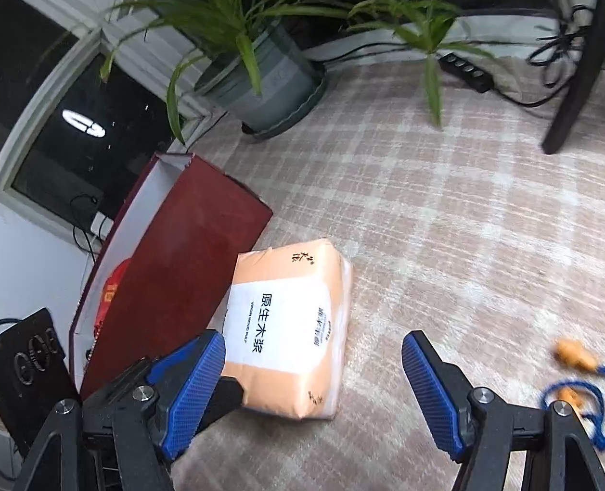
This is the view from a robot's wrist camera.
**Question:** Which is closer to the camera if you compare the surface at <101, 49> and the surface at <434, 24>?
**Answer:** surface at <434, 24>

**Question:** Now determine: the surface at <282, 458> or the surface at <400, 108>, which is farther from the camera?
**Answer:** surface at <400, 108>

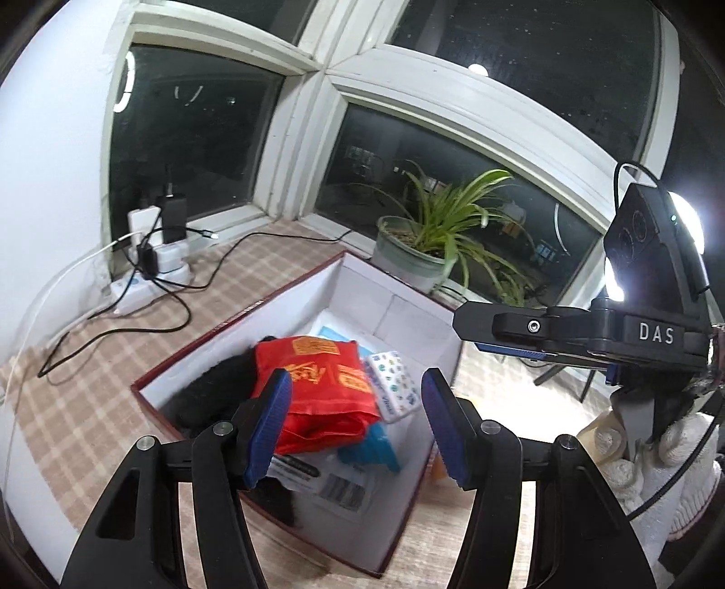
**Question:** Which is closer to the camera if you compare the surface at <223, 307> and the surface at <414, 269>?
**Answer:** surface at <223, 307>

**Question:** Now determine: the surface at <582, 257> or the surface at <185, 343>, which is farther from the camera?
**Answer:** surface at <582, 257>

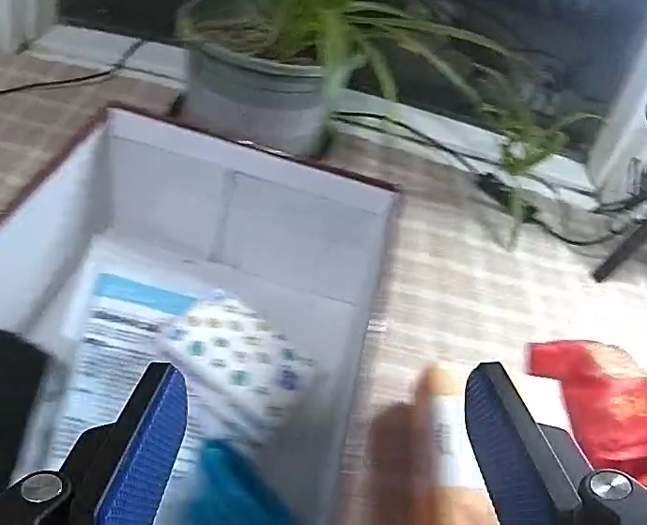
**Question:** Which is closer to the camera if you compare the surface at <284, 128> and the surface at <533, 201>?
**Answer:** surface at <284, 128>

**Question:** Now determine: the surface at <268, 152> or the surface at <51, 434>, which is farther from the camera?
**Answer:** surface at <268, 152>

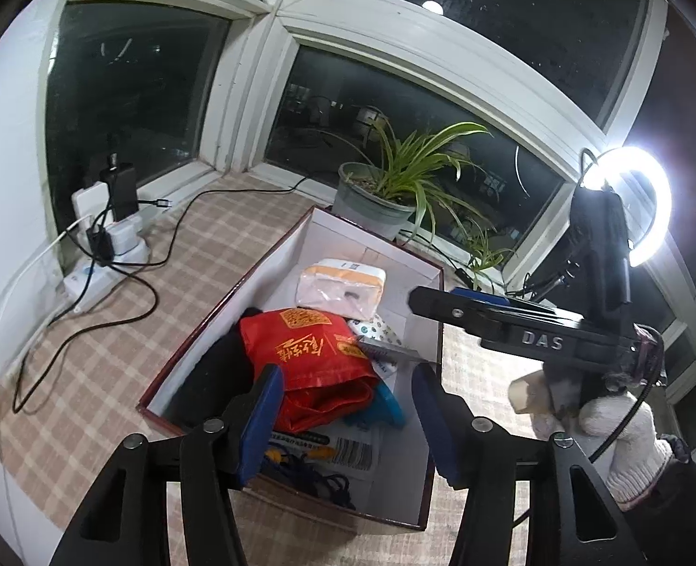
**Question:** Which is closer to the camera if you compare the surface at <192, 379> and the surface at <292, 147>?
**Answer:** surface at <192, 379>

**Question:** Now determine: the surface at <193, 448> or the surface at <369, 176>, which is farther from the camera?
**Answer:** surface at <369, 176>

